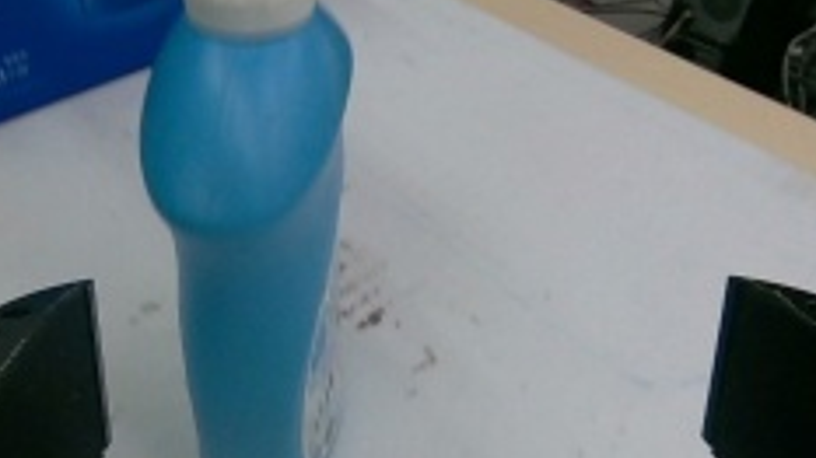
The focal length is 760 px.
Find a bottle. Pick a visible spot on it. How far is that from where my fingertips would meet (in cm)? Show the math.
Where the fingertips would meet: at (384, 316), depth ≈ 11.2 cm
Bottle: at (250, 71), depth ≈ 17.9 cm
Ahead = object depth − fingertip depth = 17.9 − 11.2 = 6.7 cm
Right of the fingertips ≈ -2.6 cm
Down from the fingertips ≈ -5.4 cm
Straight-line distance = √(ahead² + right² + down²) = √(6.7² + (-2.6)² + (-5.4)²) = 9.0 cm
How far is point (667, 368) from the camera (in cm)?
33.2
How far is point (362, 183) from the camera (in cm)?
42.0
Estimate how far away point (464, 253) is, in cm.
38.2
